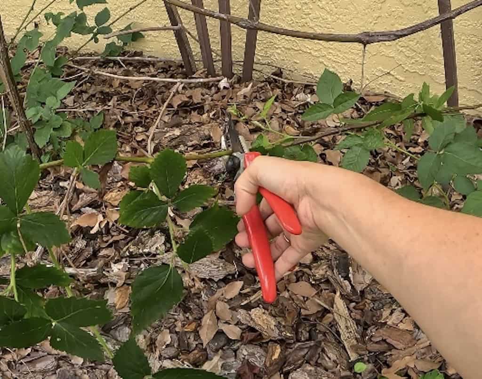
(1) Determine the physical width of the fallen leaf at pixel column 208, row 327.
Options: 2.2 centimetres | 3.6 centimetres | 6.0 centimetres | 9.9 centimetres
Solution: 2.2 centimetres
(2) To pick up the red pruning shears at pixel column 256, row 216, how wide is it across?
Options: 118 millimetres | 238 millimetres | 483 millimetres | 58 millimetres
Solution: 58 millimetres
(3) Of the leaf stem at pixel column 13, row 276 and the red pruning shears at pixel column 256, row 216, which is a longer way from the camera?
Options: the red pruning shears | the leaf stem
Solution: the red pruning shears
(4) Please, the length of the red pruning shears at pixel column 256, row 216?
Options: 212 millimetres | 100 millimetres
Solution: 212 millimetres
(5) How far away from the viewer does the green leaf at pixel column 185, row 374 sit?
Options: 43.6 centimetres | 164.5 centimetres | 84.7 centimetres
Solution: 84.7 centimetres
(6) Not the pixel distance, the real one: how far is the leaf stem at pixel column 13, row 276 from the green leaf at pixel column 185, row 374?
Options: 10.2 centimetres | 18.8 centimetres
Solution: 18.8 centimetres
